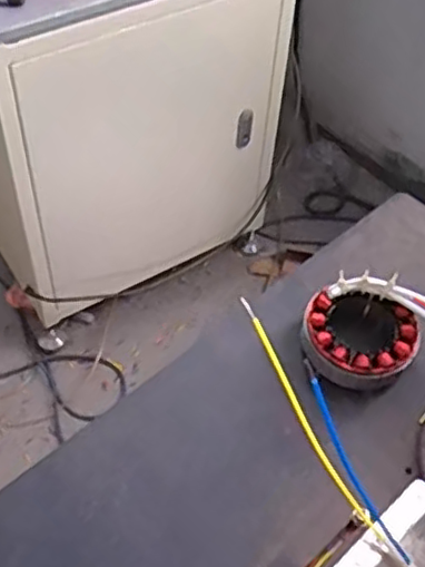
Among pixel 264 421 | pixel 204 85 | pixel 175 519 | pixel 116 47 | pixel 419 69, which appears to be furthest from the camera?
pixel 419 69

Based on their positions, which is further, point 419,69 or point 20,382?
point 419,69

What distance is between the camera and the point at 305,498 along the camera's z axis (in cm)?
50.6

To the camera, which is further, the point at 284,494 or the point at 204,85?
the point at 204,85

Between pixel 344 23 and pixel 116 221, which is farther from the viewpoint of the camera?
pixel 344 23

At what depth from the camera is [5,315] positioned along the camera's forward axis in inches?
60.54

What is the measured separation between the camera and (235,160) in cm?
136.6

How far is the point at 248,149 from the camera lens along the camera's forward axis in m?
1.36

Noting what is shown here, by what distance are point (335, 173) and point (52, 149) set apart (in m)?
0.84

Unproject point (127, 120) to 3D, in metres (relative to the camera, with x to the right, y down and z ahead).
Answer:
(-0.139, -0.266, 1.138)

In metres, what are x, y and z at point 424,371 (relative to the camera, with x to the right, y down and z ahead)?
(0.170, 0.070, 0.582)

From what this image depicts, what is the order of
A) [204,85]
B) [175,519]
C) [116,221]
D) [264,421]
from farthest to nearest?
[116,221], [204,85], [264,421], [175,519]

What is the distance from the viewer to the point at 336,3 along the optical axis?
5.593ft

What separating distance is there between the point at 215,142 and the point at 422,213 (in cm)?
68.0

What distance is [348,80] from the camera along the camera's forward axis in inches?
70.94

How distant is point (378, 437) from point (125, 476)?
19.1cm

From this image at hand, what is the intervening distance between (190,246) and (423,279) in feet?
2.89

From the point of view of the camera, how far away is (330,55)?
179.4 cm

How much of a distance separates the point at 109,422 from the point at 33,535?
9.2cm

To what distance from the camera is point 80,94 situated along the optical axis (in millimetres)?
1038

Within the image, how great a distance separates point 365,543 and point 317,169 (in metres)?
1.40

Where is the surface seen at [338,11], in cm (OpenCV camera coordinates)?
(30.8, -66.3, 171.6)

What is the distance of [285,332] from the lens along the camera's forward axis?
1.930ft
